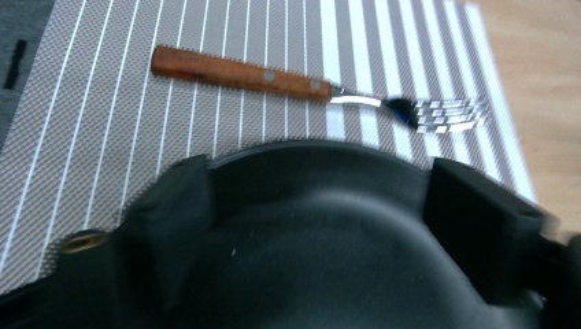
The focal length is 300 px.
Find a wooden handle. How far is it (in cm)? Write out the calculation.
Location: (188, 65)
Endpoints: (153, 59), (331, 91)
Apparent size = sqrt((331 - 153)^2 + (91 - 59)^2) = 181 px
True size ≈ 9.8 cm
Depth = focal length * true size / apparent size = 300 * 9.8 / 181 = 16.2 cm
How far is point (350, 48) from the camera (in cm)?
20.2
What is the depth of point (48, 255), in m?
0.121
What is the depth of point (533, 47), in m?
0.263
